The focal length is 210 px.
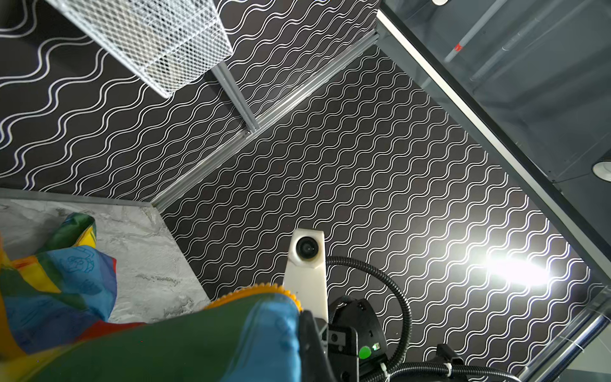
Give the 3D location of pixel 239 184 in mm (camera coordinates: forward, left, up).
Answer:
(668, 193, -12)

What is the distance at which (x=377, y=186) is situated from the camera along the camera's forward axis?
0.641 metres

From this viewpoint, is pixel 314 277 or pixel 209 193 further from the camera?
pixel 209 193

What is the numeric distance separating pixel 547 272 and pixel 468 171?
12.19 inches

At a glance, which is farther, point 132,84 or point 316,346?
point 132,84

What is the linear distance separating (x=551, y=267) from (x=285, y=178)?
76.3 cm

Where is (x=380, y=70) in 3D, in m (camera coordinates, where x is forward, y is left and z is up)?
(0.708, -0.268, 0.344)

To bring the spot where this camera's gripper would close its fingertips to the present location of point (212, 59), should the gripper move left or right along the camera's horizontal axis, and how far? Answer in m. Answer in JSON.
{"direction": "left", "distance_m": 0.113}

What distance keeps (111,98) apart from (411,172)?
72.6 centimetres

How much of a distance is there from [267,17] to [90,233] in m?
0.492

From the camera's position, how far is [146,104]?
1.355 ft

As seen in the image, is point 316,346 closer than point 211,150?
Yes

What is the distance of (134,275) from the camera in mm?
432

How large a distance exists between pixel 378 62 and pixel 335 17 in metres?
0.234

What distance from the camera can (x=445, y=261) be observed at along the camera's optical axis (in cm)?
59.1

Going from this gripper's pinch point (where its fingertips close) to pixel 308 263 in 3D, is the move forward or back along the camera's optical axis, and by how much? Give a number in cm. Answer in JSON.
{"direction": "forward", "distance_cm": 10.5}

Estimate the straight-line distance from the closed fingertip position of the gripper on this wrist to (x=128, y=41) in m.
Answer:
0.259

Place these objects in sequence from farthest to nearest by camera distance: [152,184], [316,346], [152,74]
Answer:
[152,184], [152,74], [316,346]

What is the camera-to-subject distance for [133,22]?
19.4 centimetres

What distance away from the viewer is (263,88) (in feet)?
1.911

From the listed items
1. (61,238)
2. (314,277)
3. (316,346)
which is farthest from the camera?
(61,238)

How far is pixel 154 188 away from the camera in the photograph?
0.589 metres

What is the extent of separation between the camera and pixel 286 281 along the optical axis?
19.6 centimetres

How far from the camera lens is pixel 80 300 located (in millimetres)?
278

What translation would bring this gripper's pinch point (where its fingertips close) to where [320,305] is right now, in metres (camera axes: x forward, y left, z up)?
(0.095, -0.019, -0.053)

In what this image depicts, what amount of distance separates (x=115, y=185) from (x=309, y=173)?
1.596 feet

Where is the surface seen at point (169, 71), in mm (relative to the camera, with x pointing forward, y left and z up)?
(247, 152, 118)
